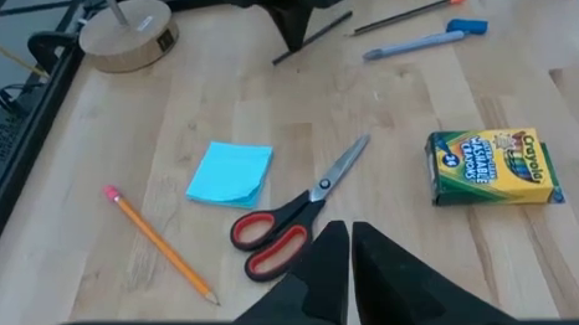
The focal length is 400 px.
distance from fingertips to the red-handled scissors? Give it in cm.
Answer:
around 27.5 cm
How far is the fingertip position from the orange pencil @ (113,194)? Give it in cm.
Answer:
around 39.9 cm
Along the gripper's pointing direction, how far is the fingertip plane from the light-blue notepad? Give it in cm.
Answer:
around 29.7 cm
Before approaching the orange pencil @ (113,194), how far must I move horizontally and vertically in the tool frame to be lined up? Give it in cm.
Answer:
left by 22.9 cm, down by 11.7 cm
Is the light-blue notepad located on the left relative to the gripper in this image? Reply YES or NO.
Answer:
YES
